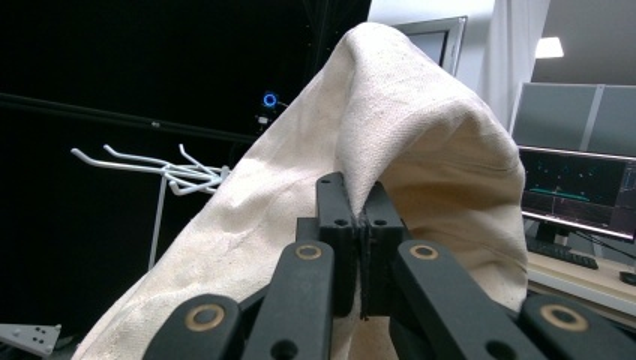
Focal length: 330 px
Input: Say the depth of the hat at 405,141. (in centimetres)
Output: 9.7 cm
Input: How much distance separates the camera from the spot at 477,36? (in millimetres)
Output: 1541 mm
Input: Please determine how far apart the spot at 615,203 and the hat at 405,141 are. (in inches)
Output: 68.2 in
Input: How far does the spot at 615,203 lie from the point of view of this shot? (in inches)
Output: 52.6 in
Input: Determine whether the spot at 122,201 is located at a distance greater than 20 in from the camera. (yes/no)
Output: Yes
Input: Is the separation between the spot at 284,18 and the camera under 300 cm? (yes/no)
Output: Yes
